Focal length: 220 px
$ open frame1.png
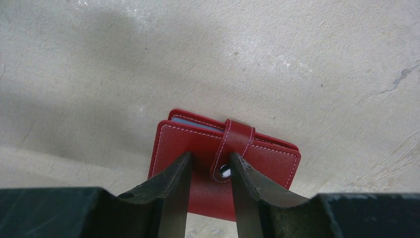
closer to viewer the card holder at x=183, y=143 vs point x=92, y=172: The card holder at x=183, y=143.
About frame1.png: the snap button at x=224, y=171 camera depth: 154 mm.
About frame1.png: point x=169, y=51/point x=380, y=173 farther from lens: Point x=380, y=173.
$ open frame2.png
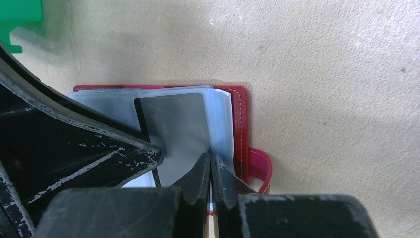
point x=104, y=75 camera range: 177 mm.
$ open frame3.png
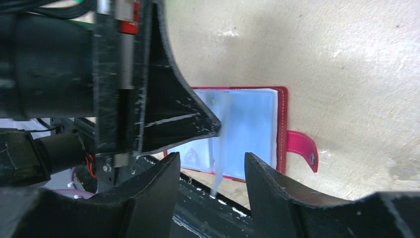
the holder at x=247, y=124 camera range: 218 mm.
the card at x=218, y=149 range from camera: 238 mm.
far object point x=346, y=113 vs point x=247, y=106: Point x=247, y=106.
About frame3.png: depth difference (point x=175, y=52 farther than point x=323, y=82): 71 mm.
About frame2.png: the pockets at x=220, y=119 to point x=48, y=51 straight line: 179 mm.
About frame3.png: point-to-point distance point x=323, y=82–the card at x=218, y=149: 123 mm.
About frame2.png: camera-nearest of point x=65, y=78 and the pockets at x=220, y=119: The pockets at x=220, y=119.
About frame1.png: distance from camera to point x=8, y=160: 166 mm.
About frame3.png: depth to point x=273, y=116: 203 mm.
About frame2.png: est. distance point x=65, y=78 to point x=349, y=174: 241 mm.
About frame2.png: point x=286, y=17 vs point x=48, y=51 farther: Point x=48, y=51.
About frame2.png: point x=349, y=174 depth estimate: 124 mm.
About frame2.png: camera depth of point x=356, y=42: 103 mm.
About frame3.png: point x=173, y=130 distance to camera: 168 mm.
